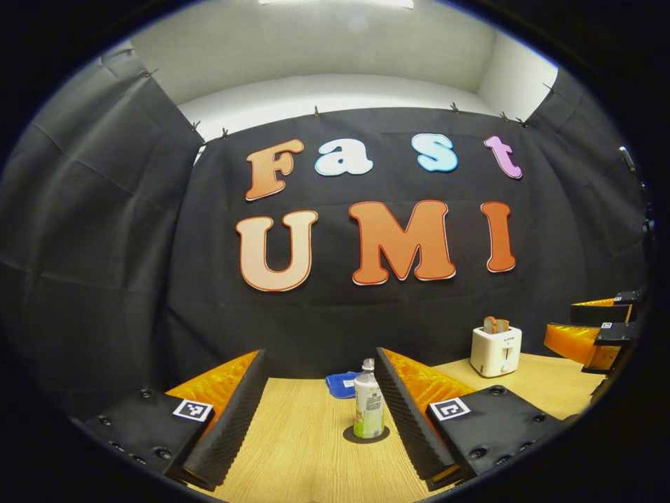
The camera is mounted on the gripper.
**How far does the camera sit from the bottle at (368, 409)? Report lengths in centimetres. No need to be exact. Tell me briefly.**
The camera is separated from the bottle at (368, 409) by 31 centimetres.

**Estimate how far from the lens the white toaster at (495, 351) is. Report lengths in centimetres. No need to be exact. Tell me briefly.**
Looking through the camera, the white toaster at (495, 351) is about 42 centimetres away.

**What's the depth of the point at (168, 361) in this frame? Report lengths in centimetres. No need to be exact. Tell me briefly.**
The z-distance from the camera to the point at (168, 361) is 54 centimetres.

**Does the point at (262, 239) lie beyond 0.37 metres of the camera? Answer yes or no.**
Yes.

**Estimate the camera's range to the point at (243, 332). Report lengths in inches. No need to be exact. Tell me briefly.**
The point at (243, 332) appears at a camera distance of 24 inches.

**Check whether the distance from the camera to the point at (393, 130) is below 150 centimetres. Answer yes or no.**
Yes.

